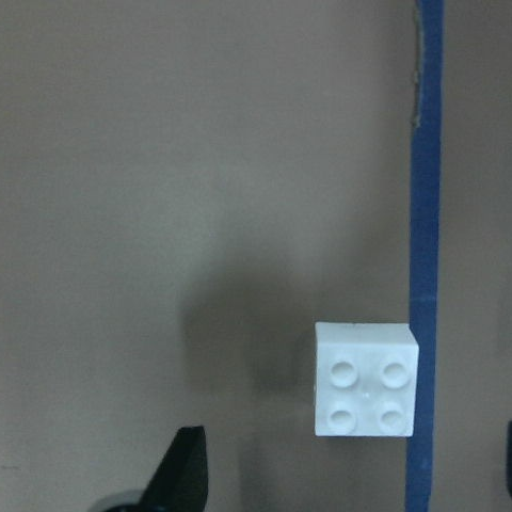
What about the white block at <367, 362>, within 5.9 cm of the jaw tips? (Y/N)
Y.
